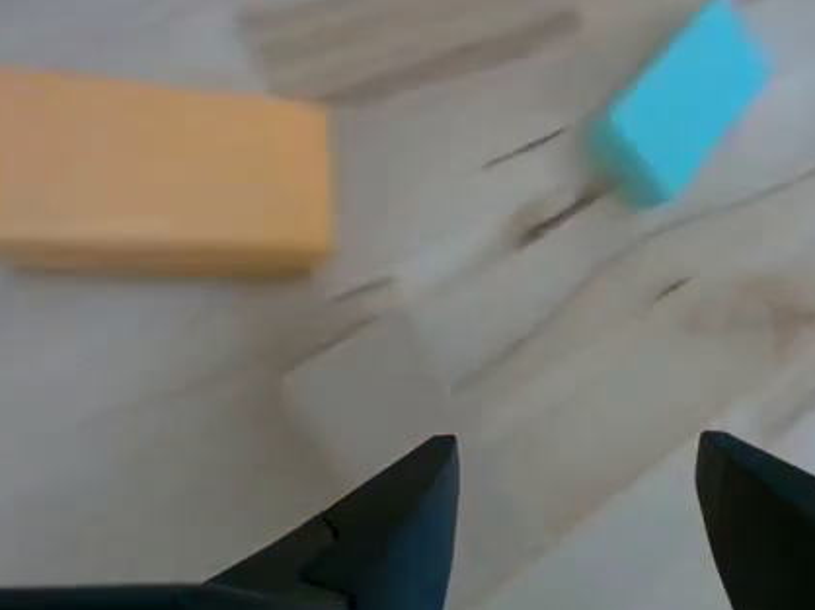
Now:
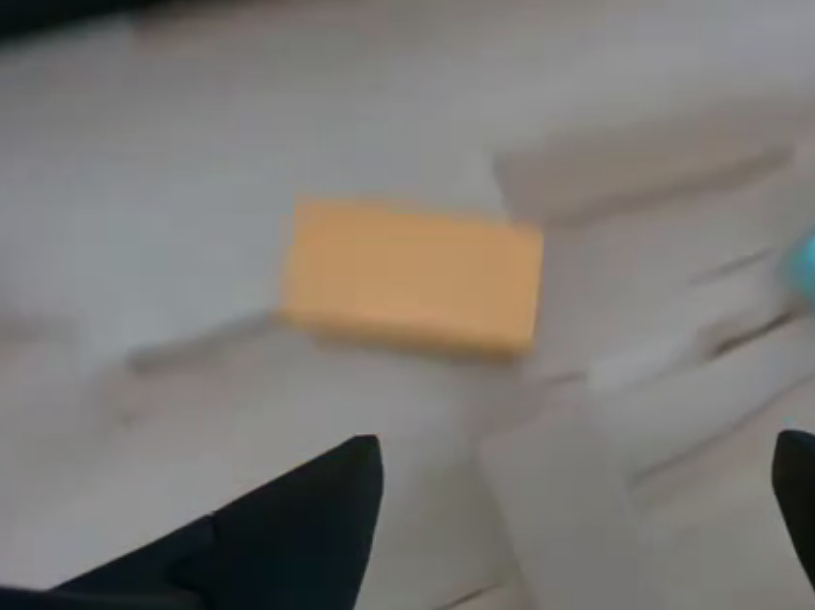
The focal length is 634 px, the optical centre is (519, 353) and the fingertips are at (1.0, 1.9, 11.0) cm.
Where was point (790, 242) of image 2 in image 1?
[583, 118]
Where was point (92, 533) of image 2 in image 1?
out of view
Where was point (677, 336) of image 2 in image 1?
[484, 226]
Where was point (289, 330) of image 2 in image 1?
out of view
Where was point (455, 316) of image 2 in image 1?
[224, 223]
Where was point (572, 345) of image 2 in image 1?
[370, 247]
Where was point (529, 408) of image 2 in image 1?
[329, 325]
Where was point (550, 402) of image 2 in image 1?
[354, 315]
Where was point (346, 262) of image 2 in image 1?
[40, 157]
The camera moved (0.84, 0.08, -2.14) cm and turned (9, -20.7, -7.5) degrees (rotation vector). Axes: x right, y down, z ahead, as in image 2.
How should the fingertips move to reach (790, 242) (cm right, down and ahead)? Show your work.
Match in image 1: (583, 118)
Lens distortion: small
Corrected for the turn = (583, 118) rotated by (-9, 20.7, 7.5) degrees = (853, 233)
Disparity in x = 853 - 790 = 63 px
Pixels from centre = 853 - 519 = 334 px
Depth = (focal length × move right - pixels from centre × move ahead) / disparity = (634 × 0.84 - 334 × (-2.14)) / 63 = (532.56 - (-714.76)) / 63 = 1247.32 / 63 = 19.8 cm
Right of the camera = (x - centre x) × depth / focal length = (790 - 519) × 19.8 / 634 = 8.5 cm
Down from the camera = (y - centre y) × depth / focal length = (242 - 353) × 19.8 / 634 = -3.5 cm
Offset = (right, down, depth) - fingertips = (8.5, -3.5, 19.8) - (1.0, 1.9, 11.0) = (7.5, -5.4, 8.8) cm
Would the fingertips close on that exact spot? no
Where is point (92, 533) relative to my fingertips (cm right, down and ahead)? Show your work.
Match in image 1: out of view, so can't triangulate
Depth by eye ≈ 16.7 cm
Right of the camera ≈ -11.4 cm
Down from the camera ≈ 4.8 cm
Offset = (right, down, depth) - fingertips = (-11.4, 4.8, 16.7) - (1.0, 1.9, 11.0) = (-12.4, 2.9, 5.7) cm
Would the fingertips close on that exact spot? no
